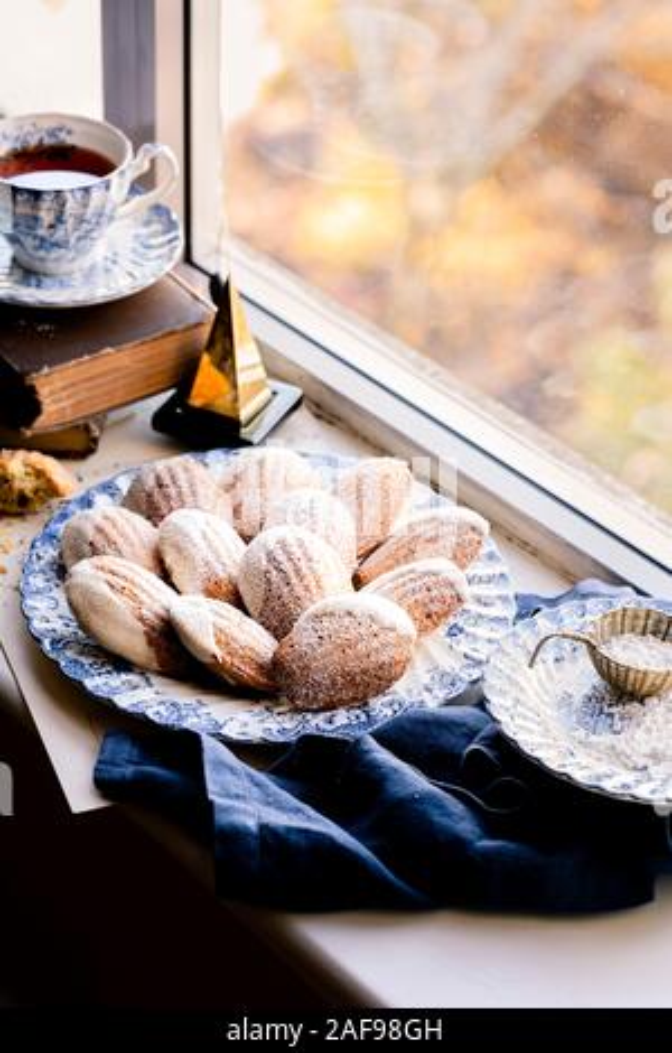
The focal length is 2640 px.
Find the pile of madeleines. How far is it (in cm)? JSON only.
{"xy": [272, 574], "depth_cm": 141.3}
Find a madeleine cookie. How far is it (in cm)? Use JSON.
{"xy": [343, 653], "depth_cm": 136.7}
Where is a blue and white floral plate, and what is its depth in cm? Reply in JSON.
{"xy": [245, 711], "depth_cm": 138.1}
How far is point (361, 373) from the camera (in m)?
1.67
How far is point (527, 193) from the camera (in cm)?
153.7
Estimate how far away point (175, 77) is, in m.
1.73
